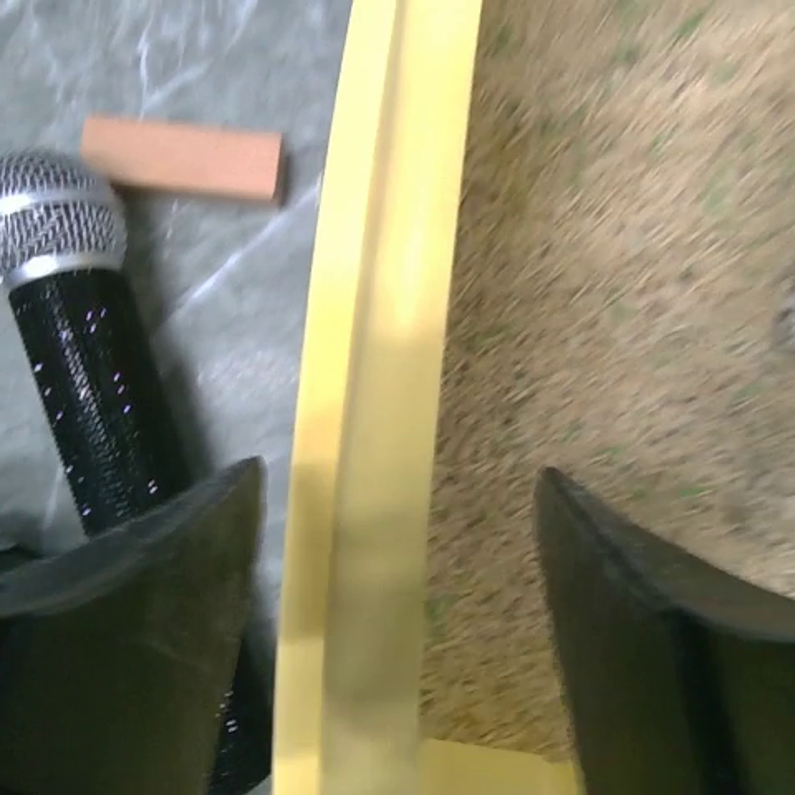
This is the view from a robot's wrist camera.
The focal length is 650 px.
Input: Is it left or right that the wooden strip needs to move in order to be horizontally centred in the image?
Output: right
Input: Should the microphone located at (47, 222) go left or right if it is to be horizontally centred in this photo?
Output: right
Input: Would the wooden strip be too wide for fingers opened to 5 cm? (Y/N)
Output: N
